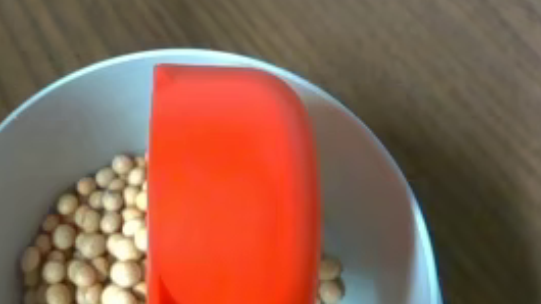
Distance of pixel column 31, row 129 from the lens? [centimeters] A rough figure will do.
around 17 cm

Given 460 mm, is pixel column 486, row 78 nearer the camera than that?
yes

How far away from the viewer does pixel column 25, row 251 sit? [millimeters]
around 182 mm

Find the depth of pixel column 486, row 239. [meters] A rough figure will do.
around 0.24 m

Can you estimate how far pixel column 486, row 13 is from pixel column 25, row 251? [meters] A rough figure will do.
around 0.19 m

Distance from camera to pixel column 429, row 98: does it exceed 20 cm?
yes

